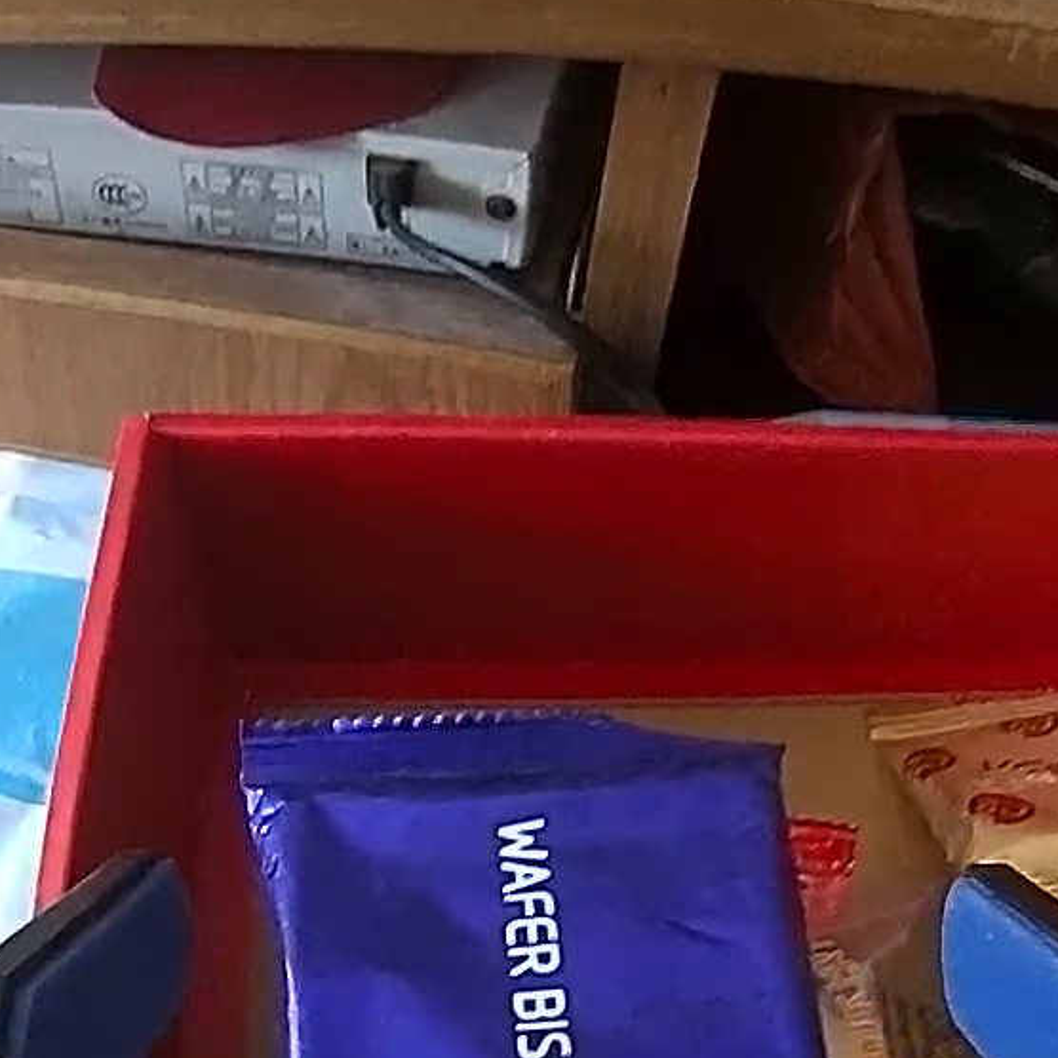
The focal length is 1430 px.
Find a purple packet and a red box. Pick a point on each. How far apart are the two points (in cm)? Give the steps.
Purple packet: pixel (552, 1030), depth ≈ 16.8 cm
Red box: pixel (594, 556), depth ≈ 26.3 cm
Difference across the image ≈ 5.8 cm
Depth difference = 26.3 − 16.8 = 9.5 cm
Straight-line distance = √(difference across the image² + depth difference²) = √(5.8² + 9.5²) = 11.1 cm
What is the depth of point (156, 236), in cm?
31.8
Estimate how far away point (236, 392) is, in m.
0.29
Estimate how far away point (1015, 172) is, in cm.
36.2
